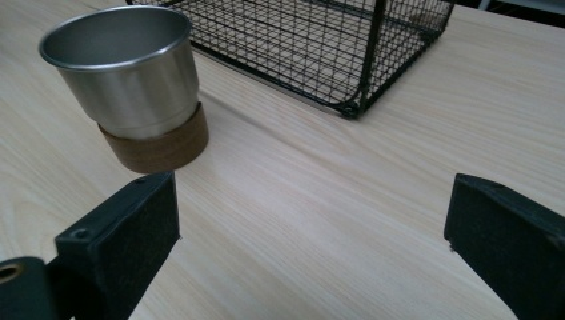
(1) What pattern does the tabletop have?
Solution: Pale wood grain
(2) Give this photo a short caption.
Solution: Metal cup and wire basket on a table
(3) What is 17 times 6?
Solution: 17 times 6 is 102.
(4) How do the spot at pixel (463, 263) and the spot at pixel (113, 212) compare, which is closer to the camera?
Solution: the spot at pixel (113, 212)
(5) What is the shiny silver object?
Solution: It is a metal cup.
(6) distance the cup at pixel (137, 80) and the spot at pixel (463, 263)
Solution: 200 millimetres
